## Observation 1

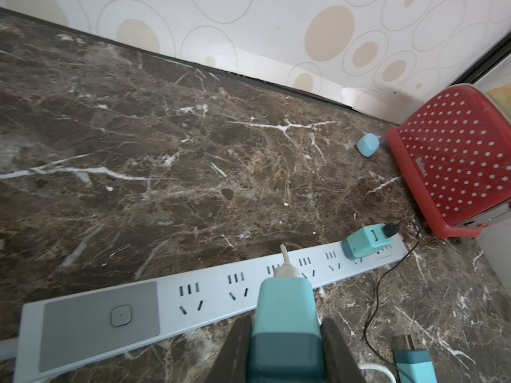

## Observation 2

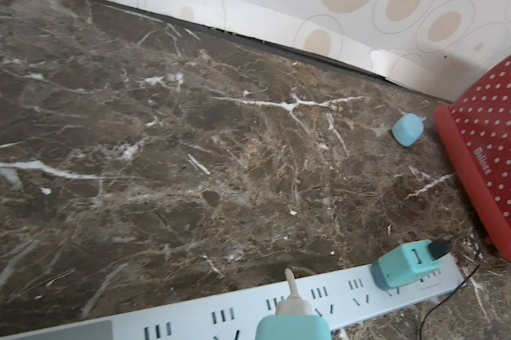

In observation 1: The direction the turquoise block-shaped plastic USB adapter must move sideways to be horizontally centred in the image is left.
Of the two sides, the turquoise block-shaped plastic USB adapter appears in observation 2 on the right.
